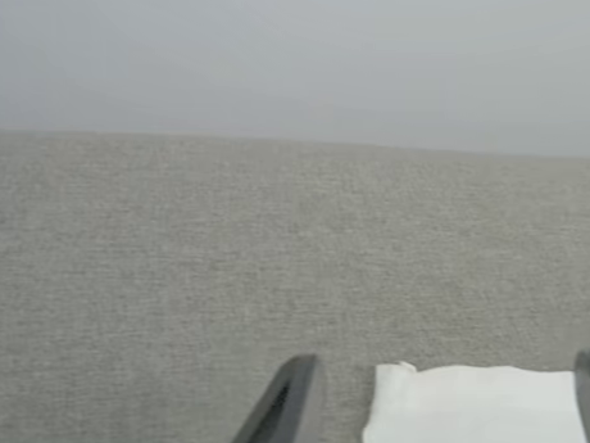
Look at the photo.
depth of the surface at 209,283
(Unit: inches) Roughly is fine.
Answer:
11 inches.
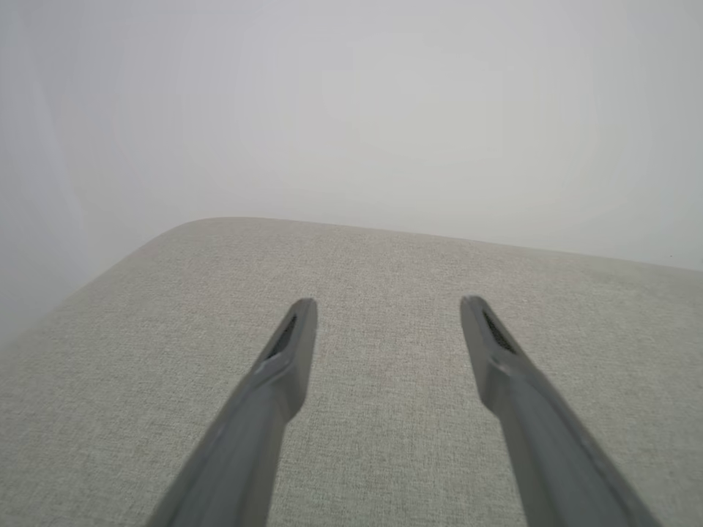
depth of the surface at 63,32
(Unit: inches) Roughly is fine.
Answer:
23 inches.
